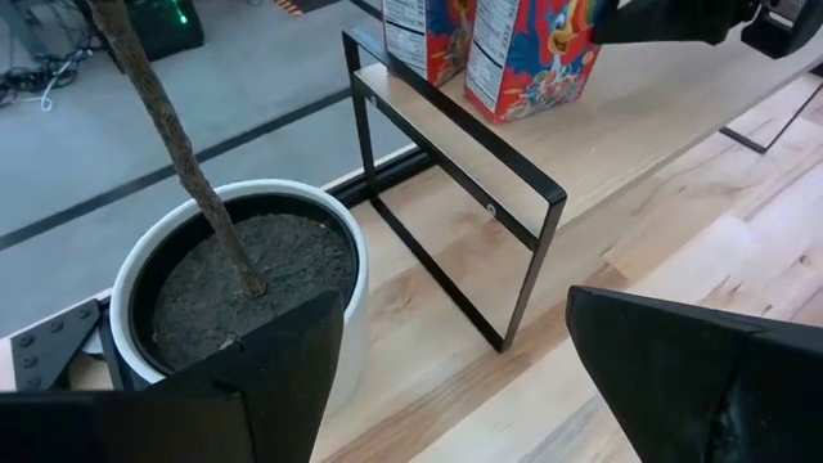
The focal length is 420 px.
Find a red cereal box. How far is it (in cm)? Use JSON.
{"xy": [533, 57], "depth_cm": 23.5}
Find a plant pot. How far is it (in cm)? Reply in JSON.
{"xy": [255, 197], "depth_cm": 26.2}
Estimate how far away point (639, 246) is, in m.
0.392
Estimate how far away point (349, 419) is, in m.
0.307
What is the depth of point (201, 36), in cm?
225.1
